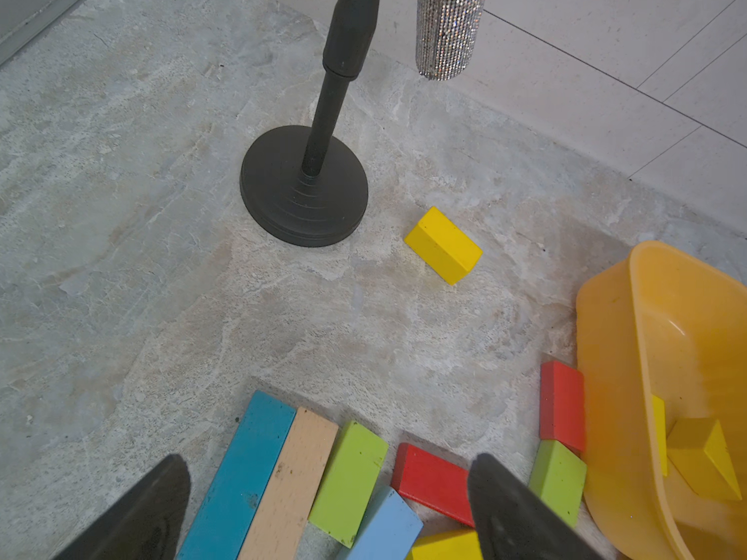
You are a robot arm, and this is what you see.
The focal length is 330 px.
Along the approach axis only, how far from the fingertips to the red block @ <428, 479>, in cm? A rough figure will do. 7 cm.
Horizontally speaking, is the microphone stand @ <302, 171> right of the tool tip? No.
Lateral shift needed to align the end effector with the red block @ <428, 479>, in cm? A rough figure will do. Right: 6 cm.
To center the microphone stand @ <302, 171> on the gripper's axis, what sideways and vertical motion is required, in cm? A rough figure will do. Left: 2 cm, then up: 3 cm.
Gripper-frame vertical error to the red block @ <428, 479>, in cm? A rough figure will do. Down: 12 cm.
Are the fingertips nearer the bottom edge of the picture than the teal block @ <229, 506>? No.
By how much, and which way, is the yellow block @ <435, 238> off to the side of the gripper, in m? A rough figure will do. Right: 0.09 m.
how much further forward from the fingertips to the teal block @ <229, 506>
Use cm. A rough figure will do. 5 cm.
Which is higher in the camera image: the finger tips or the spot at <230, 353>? The spot at <230, 353>.
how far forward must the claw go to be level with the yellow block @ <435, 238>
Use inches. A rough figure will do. 8 in.
